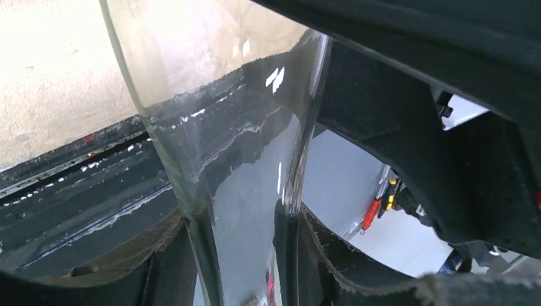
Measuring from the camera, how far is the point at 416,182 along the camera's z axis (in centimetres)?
14.3

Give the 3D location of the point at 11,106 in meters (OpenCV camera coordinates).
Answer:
(-0.171, -0.030, 0.213)

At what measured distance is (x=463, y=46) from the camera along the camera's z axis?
5.3 cm

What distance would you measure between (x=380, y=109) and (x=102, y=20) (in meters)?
0.198

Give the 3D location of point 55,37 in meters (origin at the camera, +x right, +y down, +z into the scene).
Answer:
(-0.141, -0.076, 0.211)

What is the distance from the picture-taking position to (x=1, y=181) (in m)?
0.231

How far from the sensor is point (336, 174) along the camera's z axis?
641mm

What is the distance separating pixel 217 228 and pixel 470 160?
106mm

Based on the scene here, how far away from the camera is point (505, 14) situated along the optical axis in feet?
0.173

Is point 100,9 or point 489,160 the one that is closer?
point 489,160

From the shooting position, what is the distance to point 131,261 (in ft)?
0.245

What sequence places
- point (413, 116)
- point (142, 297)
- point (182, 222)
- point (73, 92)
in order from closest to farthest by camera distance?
point (142, 297), point (182, 222), point (413, 116), point (73, 92)

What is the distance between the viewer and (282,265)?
112 mm

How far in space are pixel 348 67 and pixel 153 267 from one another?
0.118 meters

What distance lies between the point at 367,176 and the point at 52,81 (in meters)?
0.671

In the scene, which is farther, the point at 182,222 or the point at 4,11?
the point at 4,11

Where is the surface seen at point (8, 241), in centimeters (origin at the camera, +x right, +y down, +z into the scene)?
(-20.3, 6.9, 25.1)

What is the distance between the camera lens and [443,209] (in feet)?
0.463

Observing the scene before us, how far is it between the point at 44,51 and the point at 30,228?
0.142 meters

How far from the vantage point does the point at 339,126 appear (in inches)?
5.89

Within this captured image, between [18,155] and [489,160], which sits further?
[18,155]

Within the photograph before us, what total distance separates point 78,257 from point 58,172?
0.091 m

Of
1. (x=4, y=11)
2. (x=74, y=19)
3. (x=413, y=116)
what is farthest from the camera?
(x=74, y=19)
